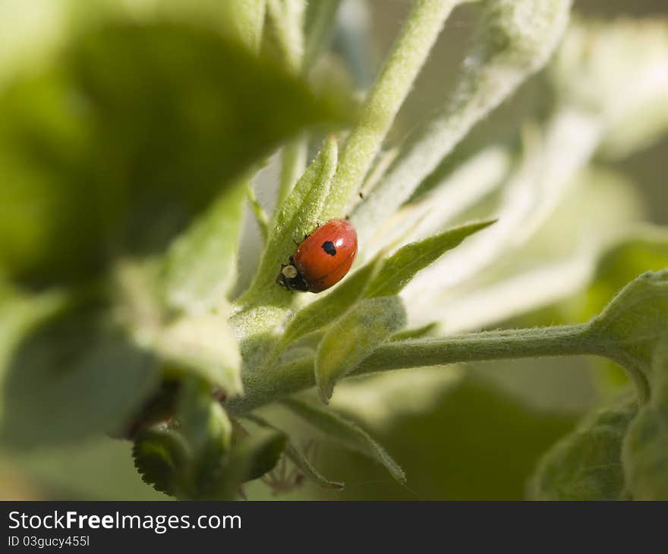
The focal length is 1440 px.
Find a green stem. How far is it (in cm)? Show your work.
Location: (439, 357)
Edges: (226, 405), (609, 344)
Size in pixels = √((609 − 226)² + (405 − 344)²) = 388 px
Real size ≈ 1.9 cm
Distance = focal length × real size ÷ size in pixels = 1440 × 1.9 ÷ 388 = 7.1 cm
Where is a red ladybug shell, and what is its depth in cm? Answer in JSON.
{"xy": [326, 255], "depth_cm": 7.4}
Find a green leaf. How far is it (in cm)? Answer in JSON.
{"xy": [296, 218], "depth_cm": 7.0}
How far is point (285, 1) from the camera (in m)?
0.08
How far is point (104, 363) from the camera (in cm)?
6.0
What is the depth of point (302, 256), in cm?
7.3
